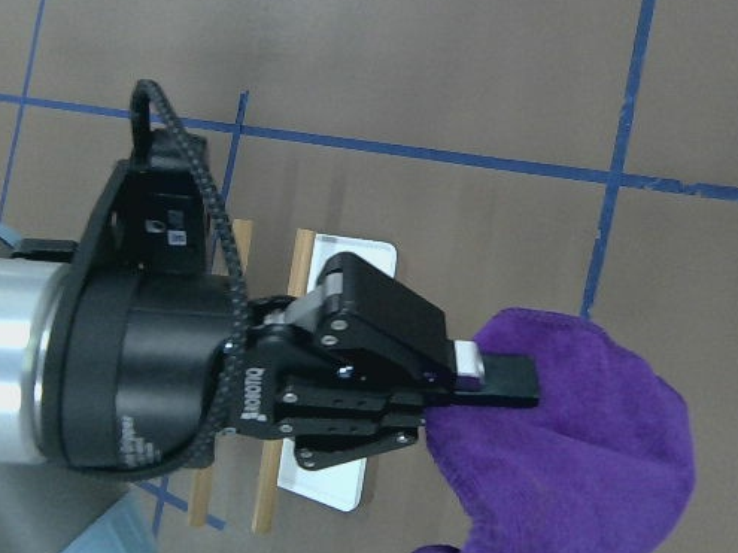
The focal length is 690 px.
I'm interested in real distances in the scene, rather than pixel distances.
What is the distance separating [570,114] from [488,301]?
16.7 centimetres

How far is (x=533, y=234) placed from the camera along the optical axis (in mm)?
556

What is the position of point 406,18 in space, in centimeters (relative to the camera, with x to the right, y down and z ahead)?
(3.5, -24.0, 63.2)

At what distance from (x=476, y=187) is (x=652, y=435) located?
1.066 feet

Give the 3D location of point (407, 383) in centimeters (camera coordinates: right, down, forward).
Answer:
(1.5, 4.2, 27.2)

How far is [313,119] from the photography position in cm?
68.5

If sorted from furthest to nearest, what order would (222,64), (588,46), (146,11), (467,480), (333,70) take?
(146,11) > (222,64) > (333,70) > (588,46) > (467,480)

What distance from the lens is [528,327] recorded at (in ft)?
1.04

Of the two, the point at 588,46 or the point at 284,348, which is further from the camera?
the point at 588,46

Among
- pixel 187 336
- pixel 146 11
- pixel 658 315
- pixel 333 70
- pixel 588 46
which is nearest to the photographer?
pixel 187 336

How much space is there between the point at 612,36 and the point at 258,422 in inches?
16.82

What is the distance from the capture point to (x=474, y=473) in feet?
0.92

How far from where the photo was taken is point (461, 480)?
0.28 metres

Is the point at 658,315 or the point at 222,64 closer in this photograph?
the point at 658,315

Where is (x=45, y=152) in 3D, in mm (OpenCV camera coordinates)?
(-425, -163, 924)

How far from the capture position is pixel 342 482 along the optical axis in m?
0.64

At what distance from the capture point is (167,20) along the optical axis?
811mm

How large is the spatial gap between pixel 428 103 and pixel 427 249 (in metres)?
0.13

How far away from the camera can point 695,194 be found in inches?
19.29

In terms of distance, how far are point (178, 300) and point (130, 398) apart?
1.48 inches

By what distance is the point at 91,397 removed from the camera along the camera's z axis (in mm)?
243

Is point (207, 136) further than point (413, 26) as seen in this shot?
Yes

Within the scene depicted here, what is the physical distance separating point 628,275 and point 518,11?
0.795ft
